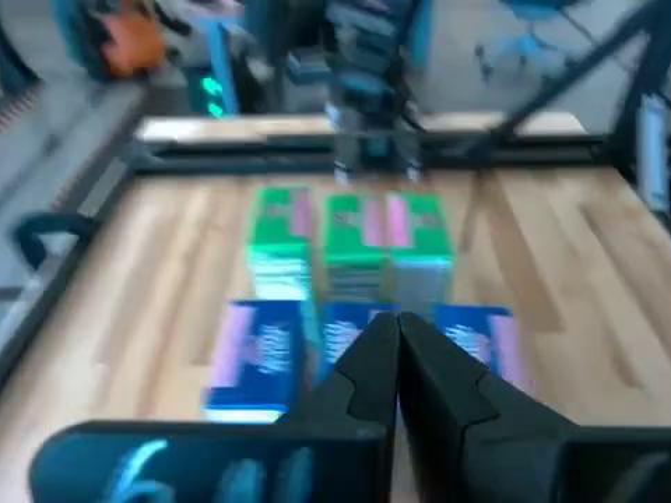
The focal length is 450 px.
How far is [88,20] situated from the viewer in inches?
123.86

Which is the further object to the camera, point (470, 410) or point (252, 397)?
point (252, 397)

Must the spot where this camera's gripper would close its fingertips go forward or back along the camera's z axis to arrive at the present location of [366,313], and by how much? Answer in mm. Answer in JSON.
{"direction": "forward", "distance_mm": 158}

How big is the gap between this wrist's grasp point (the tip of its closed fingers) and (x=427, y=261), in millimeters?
204

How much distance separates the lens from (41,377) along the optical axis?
0.446m

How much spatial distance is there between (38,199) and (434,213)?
243.2 centimetres

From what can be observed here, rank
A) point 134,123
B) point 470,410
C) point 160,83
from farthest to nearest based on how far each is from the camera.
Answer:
point 160,83, point 134,123, point 470,410

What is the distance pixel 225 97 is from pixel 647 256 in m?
1.584

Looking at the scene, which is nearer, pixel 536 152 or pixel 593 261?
pixel 593 261

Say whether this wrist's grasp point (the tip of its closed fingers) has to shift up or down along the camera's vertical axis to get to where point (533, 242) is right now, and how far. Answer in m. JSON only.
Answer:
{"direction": "up", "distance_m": 0.031}

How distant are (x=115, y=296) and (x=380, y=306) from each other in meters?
0.373

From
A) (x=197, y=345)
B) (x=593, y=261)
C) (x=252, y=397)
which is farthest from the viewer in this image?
(x=593, y=261)

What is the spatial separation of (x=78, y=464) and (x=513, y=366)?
234 millimetres

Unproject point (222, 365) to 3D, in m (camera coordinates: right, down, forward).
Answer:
(-0.060, 0.062, 0.247)

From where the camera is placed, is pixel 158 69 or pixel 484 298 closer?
pixel 484 298

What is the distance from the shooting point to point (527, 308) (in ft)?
1.558

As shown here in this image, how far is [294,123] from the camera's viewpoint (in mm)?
791

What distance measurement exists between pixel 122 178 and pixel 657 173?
756mm

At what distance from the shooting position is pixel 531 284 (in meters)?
0.500

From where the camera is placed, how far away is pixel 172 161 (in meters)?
0.706

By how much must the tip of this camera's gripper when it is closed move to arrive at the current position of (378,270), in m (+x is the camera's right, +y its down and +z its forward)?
(0.014, -0.007, 0.207)

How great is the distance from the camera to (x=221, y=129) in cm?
77.9

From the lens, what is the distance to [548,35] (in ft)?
11.241

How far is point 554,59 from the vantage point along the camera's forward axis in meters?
3.185

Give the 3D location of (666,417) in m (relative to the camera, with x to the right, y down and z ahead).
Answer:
(0.289, 0.145, 0.376)

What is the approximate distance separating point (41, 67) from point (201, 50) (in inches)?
80.51

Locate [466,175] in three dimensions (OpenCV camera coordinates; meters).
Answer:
(0.197, -0.114, 0.670)
